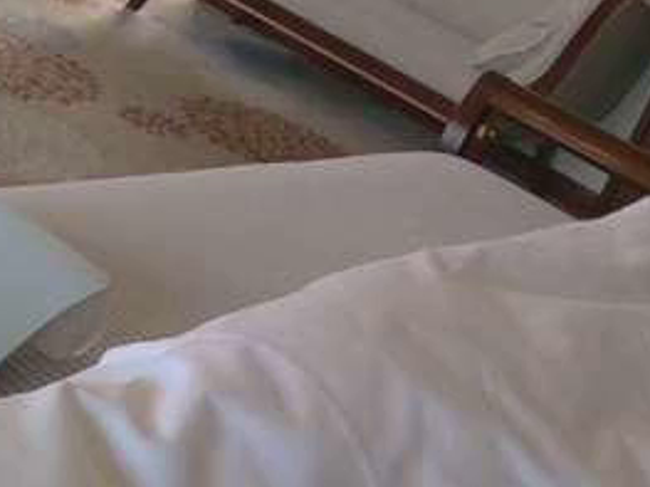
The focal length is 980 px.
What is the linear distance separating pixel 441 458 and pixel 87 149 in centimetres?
201.6

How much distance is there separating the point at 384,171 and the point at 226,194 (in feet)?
1.29

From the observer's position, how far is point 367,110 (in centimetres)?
357.1

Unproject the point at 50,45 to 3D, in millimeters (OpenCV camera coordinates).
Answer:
(-770, -547, 2888)

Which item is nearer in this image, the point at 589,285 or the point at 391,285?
the point at 391,285

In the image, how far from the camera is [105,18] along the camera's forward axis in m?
3.35

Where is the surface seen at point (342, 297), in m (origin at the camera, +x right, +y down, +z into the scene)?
(0.009, 0.027, 0.477)

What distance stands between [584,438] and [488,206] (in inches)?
40.50

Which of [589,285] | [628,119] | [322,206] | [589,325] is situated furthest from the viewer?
[628,119]

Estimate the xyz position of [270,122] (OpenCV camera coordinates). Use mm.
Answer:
(-161, -356, 3029)

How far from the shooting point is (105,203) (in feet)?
3.23

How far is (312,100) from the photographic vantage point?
3.44 meters

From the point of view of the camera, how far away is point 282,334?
1.369 feet

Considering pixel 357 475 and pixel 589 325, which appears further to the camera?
pixel 589 325

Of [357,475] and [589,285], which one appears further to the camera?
[589,285]

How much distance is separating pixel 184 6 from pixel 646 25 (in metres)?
1.85

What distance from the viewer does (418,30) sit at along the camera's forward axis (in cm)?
332.5

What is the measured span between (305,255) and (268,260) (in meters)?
0.06

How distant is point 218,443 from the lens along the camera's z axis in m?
0.35

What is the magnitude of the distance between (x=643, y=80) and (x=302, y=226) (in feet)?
7.57

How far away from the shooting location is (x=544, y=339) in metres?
0.56

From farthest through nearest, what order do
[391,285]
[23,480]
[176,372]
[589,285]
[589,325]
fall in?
1. [589,285]
2. [589,325]
3. [391,285]
4. [176,372]
5. [23,480]

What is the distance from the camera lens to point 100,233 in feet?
3.02
